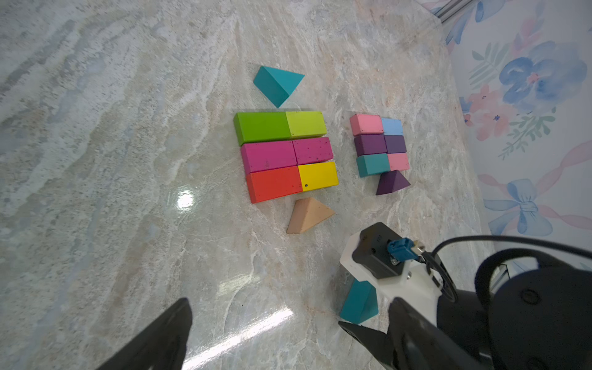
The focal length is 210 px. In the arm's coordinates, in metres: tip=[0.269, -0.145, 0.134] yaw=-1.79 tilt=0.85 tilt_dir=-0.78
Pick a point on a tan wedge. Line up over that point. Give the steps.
Tan wedge: pixel (309, 215)
Spot straight below the gripper: (225, 270)
Gap right in the image ~ 0.079 m
Gap up in the image ~ 0.049 m
Image right, in the arm's axes = (cos(yaw), sin(yaw)) = (cos(-1.79), sin(-1.79)) = (-0.217, -0.976)
Image up, in the arm's axes = (-sin(yaw), cos(yaw)) = (0.976, -0.217)
Move = gap right * image right + gap up * image up = 0.079 * (-0.217, -0.976) + 0.049 * (0.976, -0.217) = (0.031, -0.088) m
New position = tip + move = (0.269, -0.145) + (0.031, -0.088) = (0.300, -0.233) m
Distance to move = sqrt(0.031**2 + (-0.088)**2) = 0.093 m
Already lined up (within 0.02 m)? 0.093 >= 0.02, so no
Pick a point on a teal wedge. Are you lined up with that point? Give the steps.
Teal wedge: pixel (278, 85)
Spot straight below the gripper: (225, 270)
Gap right in the image ~ 0.039 m
Gap up in the image ~ 0.184 m
Image right, in the arm's axes = (cos(yaw), sin(yaw)) = (cos(-1.79), sin(-1.79)) = (-0.217, -0.976)
Image up, in the arm's axes = (-sin(yaw), cos(yaw)) = (0.976, -0.217)
Move = gap right * image right + gap up * image up = 0.039 * (-0.217, -0.976) + 0.184 * (0.976, -0.217) = (0.171, -0.078) m
New position = tip + move = (0.269, -0.145) + (0.171, -0.078) = (0.440, -0.223) m
Distance to move = sqrt(0.171**2 + (-0.078)**2) = 0.188 m
Lined up (within 0.02 m)? 0.188 >= 0.02, so no
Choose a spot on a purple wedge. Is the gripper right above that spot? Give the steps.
Purple wedge: pixel (392, 182)
Spot straight below the gripper: (225, 270)
Gap right in the image ~ 0.242 m
Gap up in the image ~ 0.105 m
Image right, in the arm's axes = (cos(yaw), sin(yaw)) = (cos(-1.79), sin(-1.79)) = (-0.217, -0.976)
Image up, in the arm's axes = (-sin(yaw), cos(yaw)) = (0.976, -0.217)
Move = gap right * image right + gap up * image up = 0.242 * (-0.217, -0.976) + 0.105 * (0.976, -0.217) = (0.050, -0.259) m
New position = tip + move = (0.269, -0.145) + (0.050, -0.259) = (0.319, -0.404) m
Distance to move = sqrt(0.050**2 + (-0.259)**2) = 0.264 m
Lined up (within 0.02 m)? 0.264 >= 0.02, so no
